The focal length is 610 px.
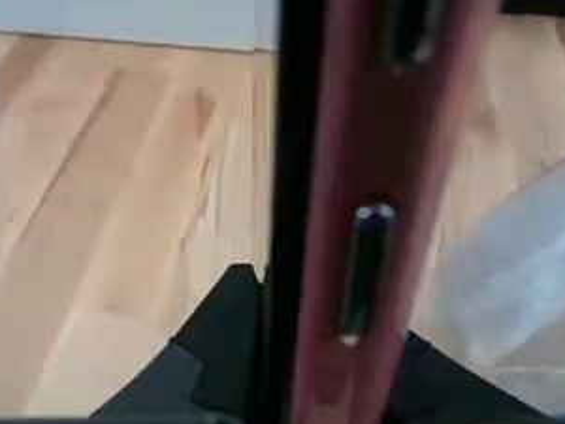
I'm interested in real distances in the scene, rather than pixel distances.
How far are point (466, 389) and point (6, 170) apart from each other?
1.105 ft

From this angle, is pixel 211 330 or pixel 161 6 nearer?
pixel 211 330

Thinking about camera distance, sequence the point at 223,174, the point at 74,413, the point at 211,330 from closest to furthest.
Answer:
the point at 211,330
the point at 74,413
the point at 223,174

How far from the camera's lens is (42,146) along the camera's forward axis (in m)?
0.36

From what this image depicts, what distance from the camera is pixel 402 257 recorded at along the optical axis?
0.05 m

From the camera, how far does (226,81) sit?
0.41 metres

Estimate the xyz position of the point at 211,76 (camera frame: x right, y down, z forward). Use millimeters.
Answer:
(-49, -94, 418)

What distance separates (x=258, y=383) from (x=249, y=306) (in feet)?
0.07

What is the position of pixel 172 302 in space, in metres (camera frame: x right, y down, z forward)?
(-0.054, 0.044, 0.293)

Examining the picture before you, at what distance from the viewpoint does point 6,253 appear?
30.7cm

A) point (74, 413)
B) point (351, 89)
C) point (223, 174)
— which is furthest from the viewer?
point (223, 174)

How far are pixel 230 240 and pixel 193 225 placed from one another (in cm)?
2.3

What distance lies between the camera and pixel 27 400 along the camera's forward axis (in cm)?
25.5

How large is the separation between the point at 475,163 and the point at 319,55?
1.127ft

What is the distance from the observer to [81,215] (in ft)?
1.07

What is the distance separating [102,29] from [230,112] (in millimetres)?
129

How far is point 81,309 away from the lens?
28.7 cm

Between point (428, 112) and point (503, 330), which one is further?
point (503, 330)

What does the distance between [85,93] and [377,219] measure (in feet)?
1.26

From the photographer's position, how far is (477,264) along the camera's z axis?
309mm

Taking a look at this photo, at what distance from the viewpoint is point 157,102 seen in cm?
39.6

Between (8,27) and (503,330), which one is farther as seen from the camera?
(8,27)

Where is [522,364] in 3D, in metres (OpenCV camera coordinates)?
(0.104, 0.066, 0.278)
